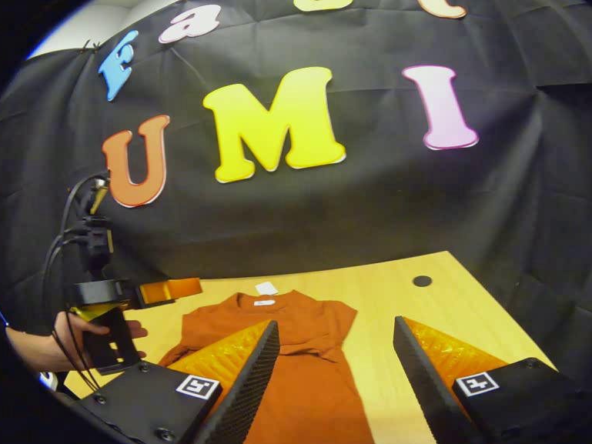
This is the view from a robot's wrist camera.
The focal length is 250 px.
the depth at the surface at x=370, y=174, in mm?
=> 624
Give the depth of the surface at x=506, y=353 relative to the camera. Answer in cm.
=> 25.6
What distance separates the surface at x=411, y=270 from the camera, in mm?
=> 638
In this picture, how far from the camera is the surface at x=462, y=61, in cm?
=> 47.2
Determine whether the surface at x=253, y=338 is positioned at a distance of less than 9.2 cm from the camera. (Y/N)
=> N
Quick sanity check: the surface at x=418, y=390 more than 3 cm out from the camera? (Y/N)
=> Y
